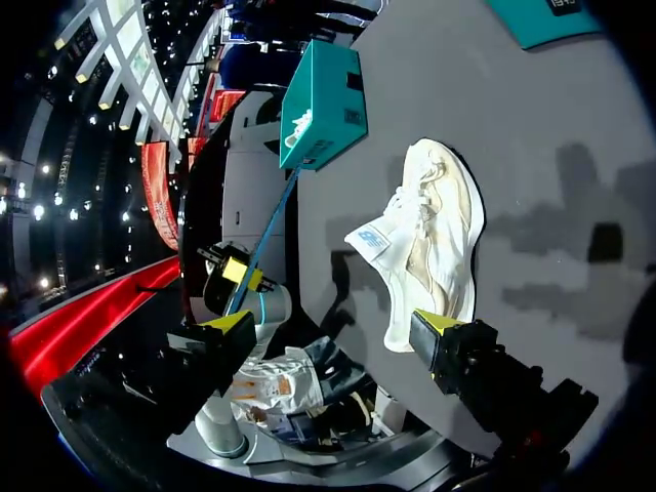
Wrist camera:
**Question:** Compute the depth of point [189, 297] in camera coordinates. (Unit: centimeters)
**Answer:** 222.0cm from the camera.

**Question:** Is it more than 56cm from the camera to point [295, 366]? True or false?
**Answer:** true

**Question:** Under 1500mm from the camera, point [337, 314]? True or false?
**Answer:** true

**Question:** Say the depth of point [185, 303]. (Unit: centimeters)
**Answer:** It's about 221.2cm away.

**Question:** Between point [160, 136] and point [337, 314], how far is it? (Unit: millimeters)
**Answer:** 6828mm

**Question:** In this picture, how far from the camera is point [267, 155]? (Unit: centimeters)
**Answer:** Approximately 255.7cm.

